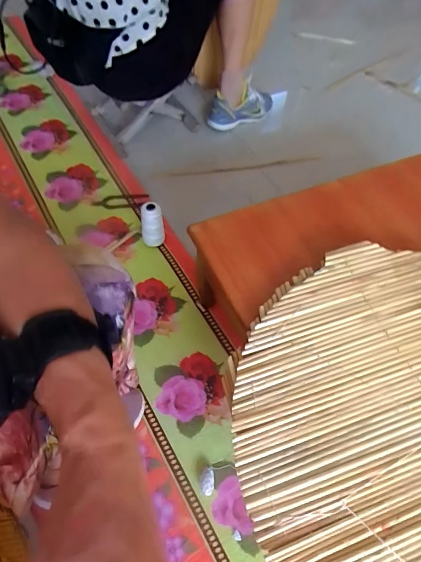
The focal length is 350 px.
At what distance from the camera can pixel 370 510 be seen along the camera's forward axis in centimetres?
39.0

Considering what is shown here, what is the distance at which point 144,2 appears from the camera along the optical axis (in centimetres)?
77.9

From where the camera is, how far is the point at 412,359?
505mm

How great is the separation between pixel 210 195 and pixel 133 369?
744 millimetres

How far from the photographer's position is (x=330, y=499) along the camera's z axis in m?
0.398

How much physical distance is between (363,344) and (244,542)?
1.298 feet

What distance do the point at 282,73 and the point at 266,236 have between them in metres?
1.115

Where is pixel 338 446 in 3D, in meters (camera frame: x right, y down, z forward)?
(0.167, 0.221, 0.435)

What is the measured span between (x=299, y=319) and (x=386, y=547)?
307 millimetres

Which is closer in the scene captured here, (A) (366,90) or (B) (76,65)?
(B) (76,65)

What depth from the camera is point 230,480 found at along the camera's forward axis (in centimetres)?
59.9

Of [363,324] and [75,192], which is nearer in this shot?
[363,324]

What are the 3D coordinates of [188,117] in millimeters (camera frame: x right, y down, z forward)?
(-66, -455, 1146)

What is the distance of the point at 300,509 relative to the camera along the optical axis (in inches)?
15.41

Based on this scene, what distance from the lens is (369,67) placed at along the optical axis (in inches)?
57.91

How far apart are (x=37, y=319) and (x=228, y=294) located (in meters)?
0.389

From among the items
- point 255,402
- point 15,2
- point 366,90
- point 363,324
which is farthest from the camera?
point 366,90

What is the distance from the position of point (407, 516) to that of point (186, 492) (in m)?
0.361

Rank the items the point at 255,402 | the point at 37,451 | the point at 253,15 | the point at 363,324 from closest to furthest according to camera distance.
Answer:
1. the point at 37,451
2. the point at 255,402
3. the point at 363,324
4. the point at 253,15

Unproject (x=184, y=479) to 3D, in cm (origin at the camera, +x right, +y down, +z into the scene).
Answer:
(-4.8, 37.3, 59.9)

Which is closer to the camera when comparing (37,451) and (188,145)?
(37,451)

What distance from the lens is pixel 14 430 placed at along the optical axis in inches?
13.27

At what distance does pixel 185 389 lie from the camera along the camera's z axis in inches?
27.89
